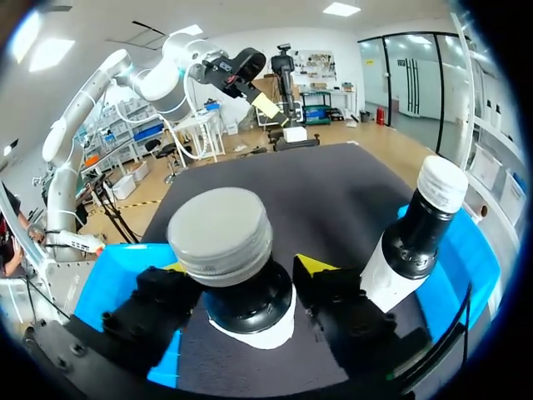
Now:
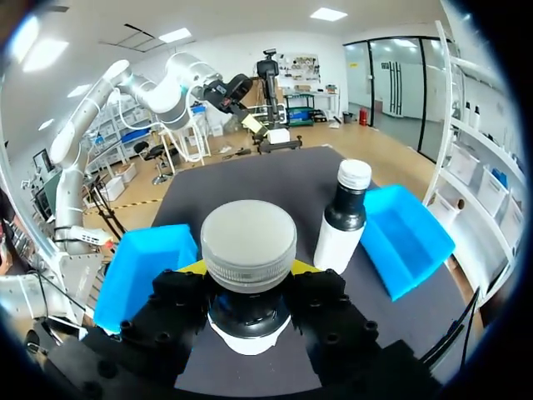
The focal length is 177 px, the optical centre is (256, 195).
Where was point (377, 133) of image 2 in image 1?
[395, 133]
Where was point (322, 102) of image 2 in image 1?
[339, 101]
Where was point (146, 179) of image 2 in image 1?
[158, 178]
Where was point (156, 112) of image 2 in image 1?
[150, 99]
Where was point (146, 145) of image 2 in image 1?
[158, 143]
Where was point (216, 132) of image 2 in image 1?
[230, 130]
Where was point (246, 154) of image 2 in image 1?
[262, 152]
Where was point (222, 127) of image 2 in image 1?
[237, 126]
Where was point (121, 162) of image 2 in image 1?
[133, 161]
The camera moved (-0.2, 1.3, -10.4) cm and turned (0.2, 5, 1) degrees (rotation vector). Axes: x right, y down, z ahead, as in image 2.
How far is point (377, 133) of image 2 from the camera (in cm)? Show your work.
In image 1: (395, 133)
Lens distortion: too large to triangulate
Depth ≈ 308.1 cm
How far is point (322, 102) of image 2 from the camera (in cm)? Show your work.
In image 1: (339, 101)
Lens distortion: too large to triangulate
Depth ≈ 402.7 cm
